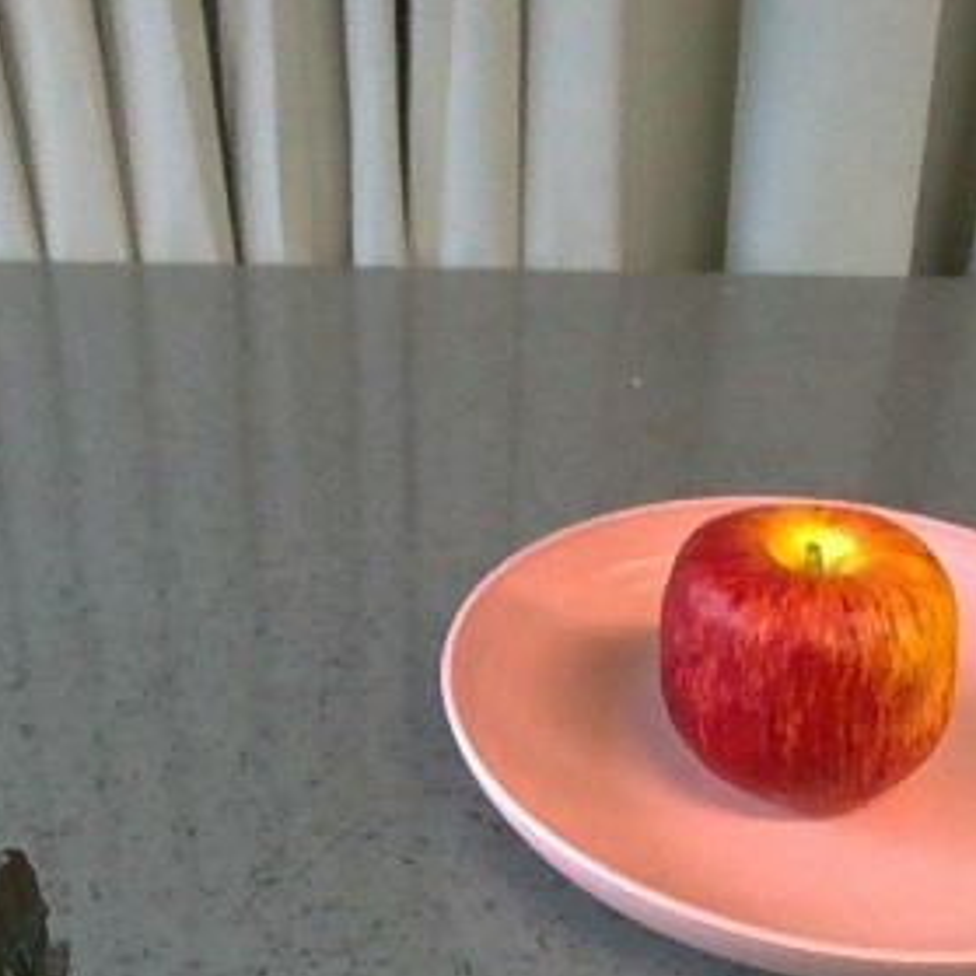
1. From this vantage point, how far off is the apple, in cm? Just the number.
30.2
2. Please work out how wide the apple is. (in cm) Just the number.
6.6
